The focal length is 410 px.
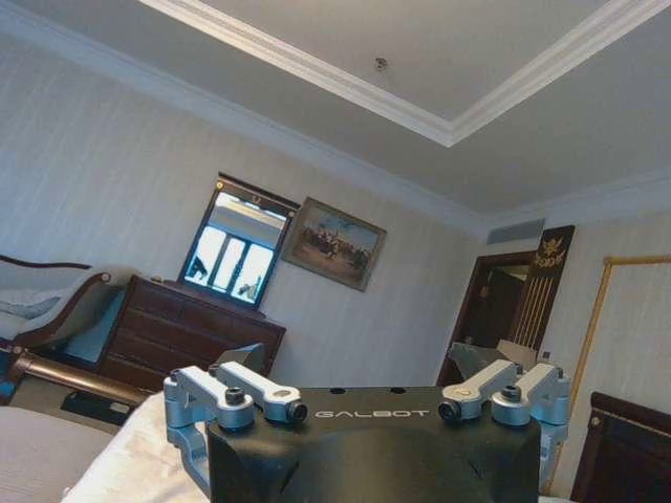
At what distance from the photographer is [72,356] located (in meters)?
3.082

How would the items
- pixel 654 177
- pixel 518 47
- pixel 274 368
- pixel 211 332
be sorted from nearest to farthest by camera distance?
pixel 518 47 < pixel 654 177 < pixel 211 332 < pixel 274 368

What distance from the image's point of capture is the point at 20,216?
313.8 centimetres

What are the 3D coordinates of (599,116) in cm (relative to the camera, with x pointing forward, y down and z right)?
(210.5, -71.9, 134.5)

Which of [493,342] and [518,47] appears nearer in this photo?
[518,47]

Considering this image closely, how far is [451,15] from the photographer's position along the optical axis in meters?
1.966

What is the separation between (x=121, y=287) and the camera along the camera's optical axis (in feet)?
9.366

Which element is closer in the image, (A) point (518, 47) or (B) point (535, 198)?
(A) point (518, 47)

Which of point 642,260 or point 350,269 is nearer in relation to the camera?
point 642,260

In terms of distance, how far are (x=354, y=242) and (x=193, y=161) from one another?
5.077 ft

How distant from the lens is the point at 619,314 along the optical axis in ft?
7.500

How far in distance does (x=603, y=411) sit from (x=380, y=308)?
1964 mm

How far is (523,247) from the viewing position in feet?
10.997

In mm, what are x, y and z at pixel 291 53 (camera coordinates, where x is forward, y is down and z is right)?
(2655, -1310, -293)

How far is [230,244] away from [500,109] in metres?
2.267

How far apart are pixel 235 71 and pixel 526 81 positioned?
1.966 m

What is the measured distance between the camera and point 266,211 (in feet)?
11.634

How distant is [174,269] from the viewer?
337.2 centimetres

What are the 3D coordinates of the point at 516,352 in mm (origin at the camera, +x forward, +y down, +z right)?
(2548, 595, 1109)

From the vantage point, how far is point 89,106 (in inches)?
129.81

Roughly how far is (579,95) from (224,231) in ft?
8.649

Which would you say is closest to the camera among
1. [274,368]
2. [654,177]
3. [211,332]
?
[654,177]

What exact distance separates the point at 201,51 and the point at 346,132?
3.922ft
